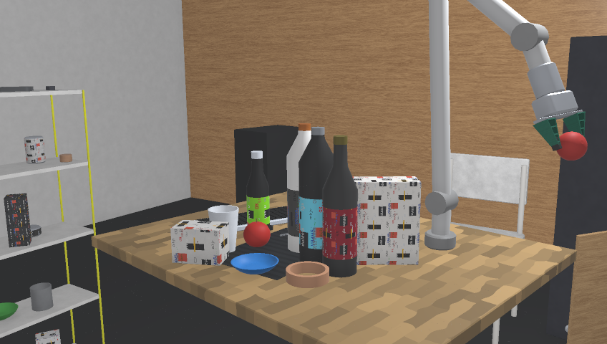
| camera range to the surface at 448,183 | 1.31 meters. |
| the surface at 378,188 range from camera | 1.20 meters. |
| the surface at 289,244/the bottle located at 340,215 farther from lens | The surface at 289,244. |
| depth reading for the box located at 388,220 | 1.21 meters. |
